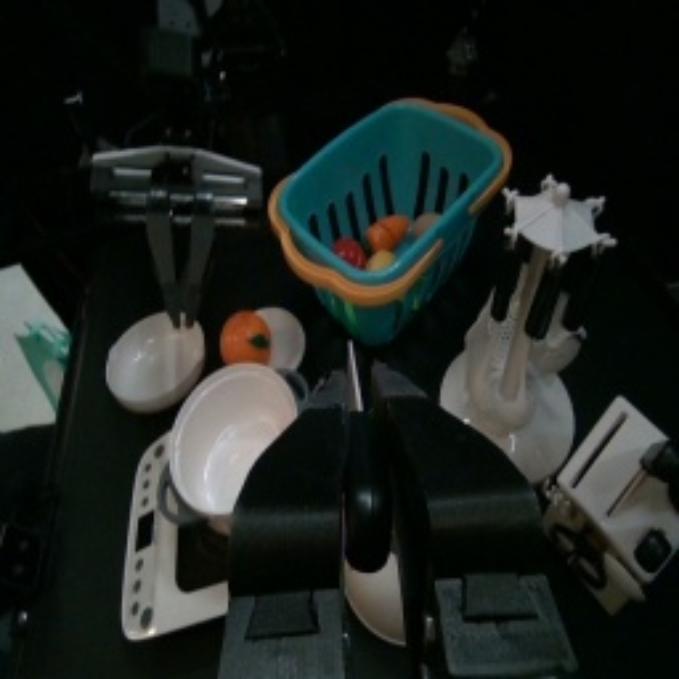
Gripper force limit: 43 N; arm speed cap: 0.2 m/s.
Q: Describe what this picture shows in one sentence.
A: A robot gripper's camera looks over a dark table set with toy kitchen items, including a basket of pretend food, a white pot, a utensil stand and a toaster, with another gripper on the far side.
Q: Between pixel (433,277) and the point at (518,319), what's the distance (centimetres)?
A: Approx. 15.8 cm.
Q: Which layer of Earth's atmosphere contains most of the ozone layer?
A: The stratosphere
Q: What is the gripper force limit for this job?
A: 43 N
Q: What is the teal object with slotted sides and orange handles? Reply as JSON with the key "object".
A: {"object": "basket"}
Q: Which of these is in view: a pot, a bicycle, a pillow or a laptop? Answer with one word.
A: Pot
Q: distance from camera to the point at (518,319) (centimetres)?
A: Approx. 35.3 cm.
